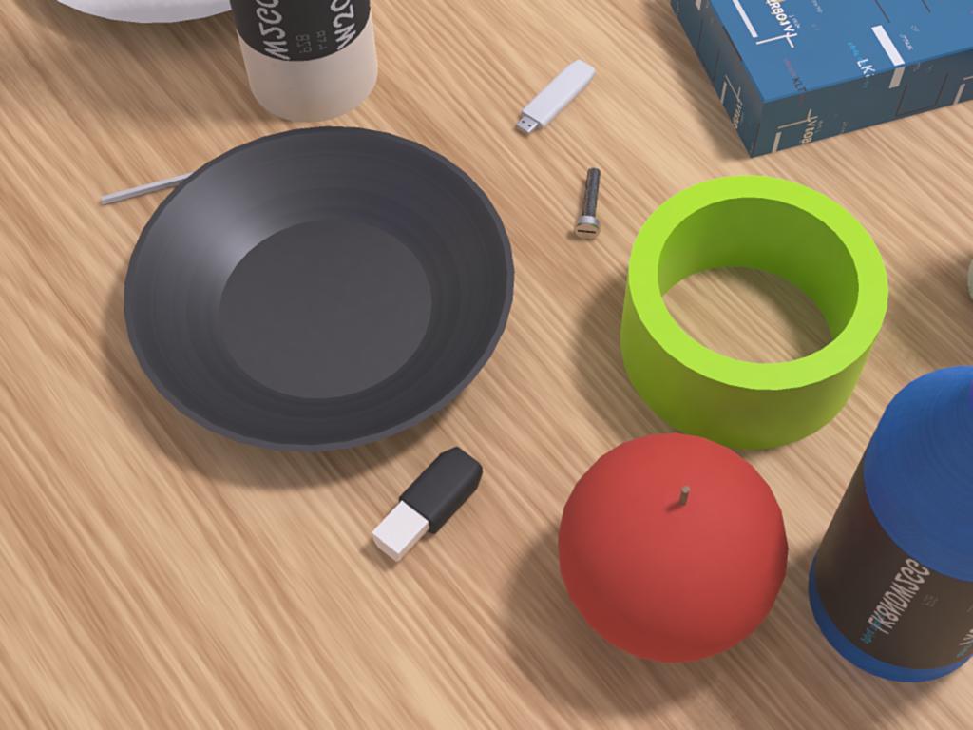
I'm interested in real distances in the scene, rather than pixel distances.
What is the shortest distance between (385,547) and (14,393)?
169 mm

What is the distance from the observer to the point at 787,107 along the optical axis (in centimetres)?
59.3

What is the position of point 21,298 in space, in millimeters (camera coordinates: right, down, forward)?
(-196, -28, 587)

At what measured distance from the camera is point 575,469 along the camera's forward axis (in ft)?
1.779

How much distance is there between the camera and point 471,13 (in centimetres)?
66.5

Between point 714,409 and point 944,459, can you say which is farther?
point 714,409

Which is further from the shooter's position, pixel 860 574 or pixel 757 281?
pixel 757 281

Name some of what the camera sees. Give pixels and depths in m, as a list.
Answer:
- bolt (589, 209): 0.595 m

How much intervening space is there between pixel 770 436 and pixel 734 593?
0.331 feet

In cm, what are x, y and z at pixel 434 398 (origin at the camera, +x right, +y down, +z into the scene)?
(-2.0, 1.3, 53.4)

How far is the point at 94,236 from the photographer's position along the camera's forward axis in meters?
0.603

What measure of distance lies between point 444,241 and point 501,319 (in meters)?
0.055

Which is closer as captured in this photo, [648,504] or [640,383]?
[648,504]

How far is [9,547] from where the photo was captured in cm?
53.0

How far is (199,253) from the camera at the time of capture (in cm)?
58.3

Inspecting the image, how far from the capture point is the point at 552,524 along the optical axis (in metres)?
0.531

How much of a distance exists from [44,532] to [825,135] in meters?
0.371

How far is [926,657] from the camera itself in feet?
1.552
